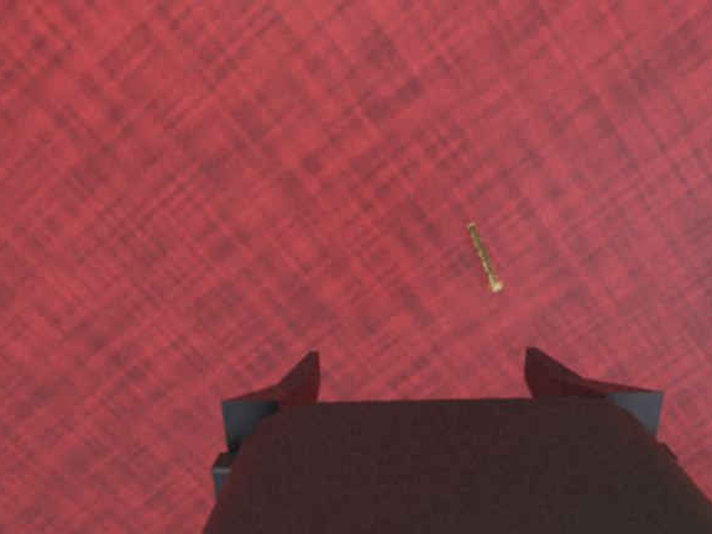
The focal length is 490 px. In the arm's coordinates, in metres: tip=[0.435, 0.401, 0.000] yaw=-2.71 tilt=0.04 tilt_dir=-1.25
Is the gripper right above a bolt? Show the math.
Bolt: pixel (485, 258)
Going straight down, the gripper lands at: (409, 293)
Gap right in the image ≈ 0.034 m
Gap up in the image ≈ 0.016 m
Image right, in the arm's axes = (cos(yaw), sin(yaw)) = (cos(-2.71), sin(-2.71)) = (-0.908, -0.418)
Image up, in the arm's axes = (-sin(yaw), cos(yaw)) = (0.418, -0.908)
Move = gap right × image right + gap up × image up = 0.034 × (-0.908, -0.418) + 0.016 × (0.418, -0.908) = (-0.024, -0.029) m
New position = tip + move = (0.435, 0.401) + (-0.024, -0.029) = (0.411, 0.372) m
Length of the move = √((-0.024)² + (-0.029)²) = 0.038 m
Lined up (within 0.02 m)? 0.038 ≥ 0.02, so no
